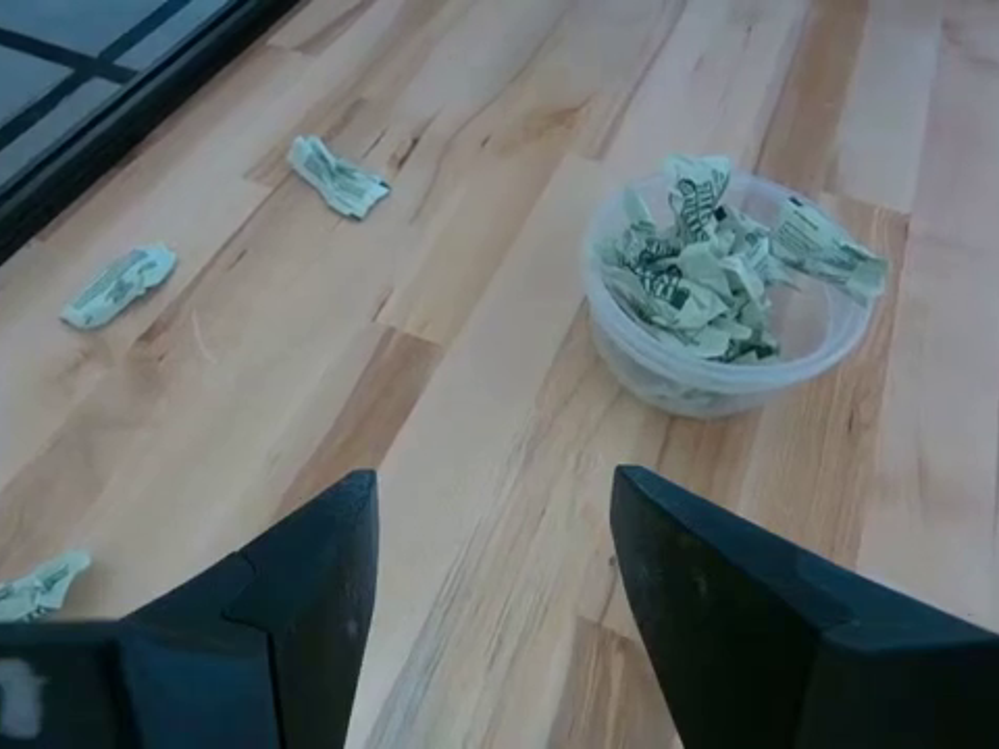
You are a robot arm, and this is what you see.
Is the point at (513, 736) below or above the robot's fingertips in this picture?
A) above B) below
B) below
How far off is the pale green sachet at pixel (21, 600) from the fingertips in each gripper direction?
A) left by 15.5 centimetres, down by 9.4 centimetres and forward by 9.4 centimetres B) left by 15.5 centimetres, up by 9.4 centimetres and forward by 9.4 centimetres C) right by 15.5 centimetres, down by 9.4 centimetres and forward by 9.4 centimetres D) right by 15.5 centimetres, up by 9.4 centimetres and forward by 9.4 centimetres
A) left by 15.5 centimetres, down by 9.4 centimetres and forward by 9.4 centimetres
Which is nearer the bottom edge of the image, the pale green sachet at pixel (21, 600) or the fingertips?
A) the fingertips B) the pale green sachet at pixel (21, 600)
B) the pale green sachet at pixel (21, 600)
